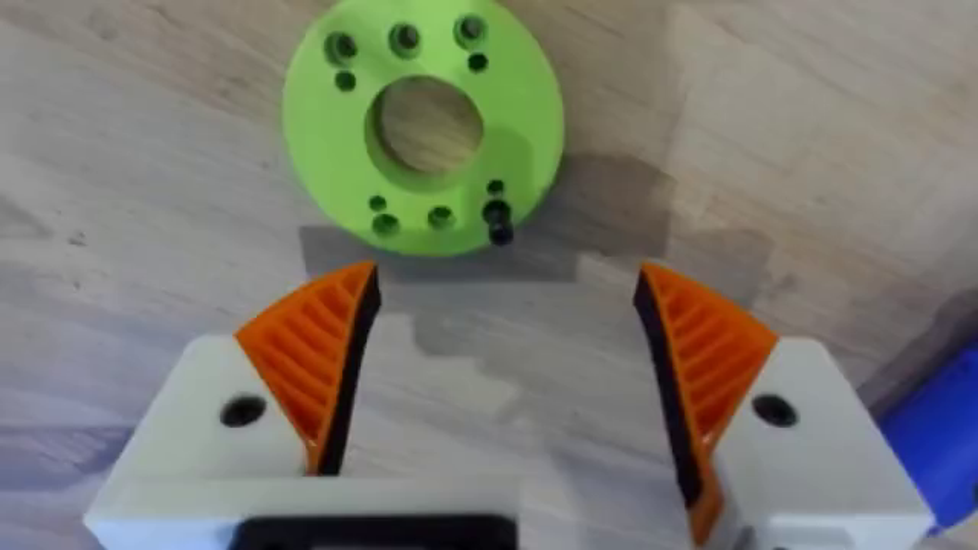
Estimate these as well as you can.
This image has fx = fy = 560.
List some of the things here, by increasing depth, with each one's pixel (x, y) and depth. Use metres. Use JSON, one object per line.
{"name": "black screw", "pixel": [472, 28], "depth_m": 0.168}
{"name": "green round disc", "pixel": [355, 51], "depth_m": 0.173}
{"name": "black screw", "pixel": [497, 214], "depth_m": 0.188}
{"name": "blue plastic object", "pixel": [934, 431], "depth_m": 0.235}

